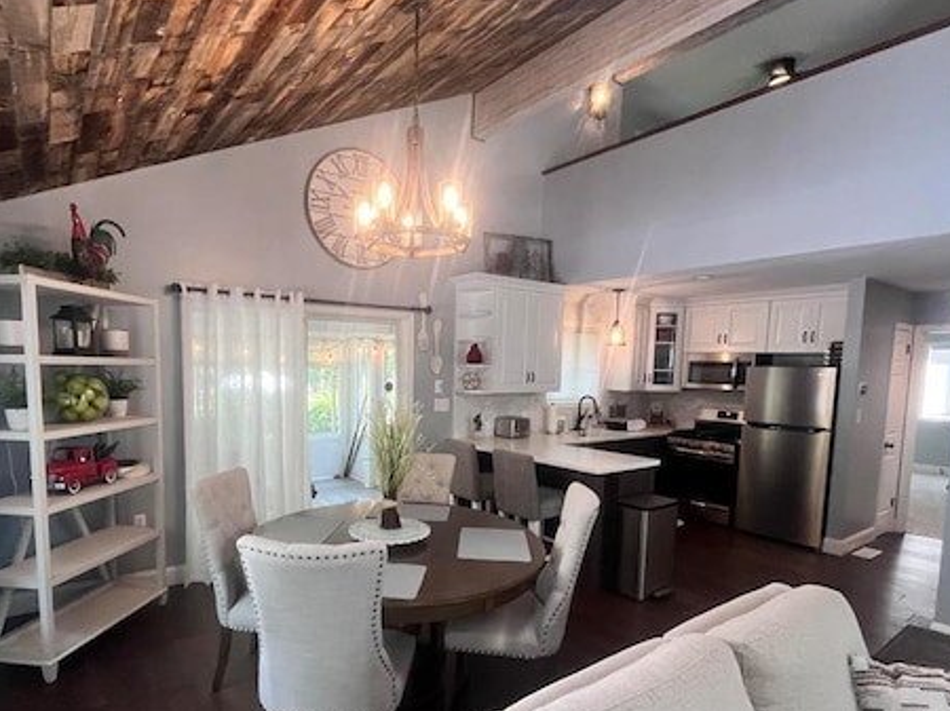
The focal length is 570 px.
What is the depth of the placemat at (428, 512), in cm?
298.9
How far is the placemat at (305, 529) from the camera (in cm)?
265.2
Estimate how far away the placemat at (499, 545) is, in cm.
241.4
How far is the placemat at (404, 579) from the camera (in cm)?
202.1
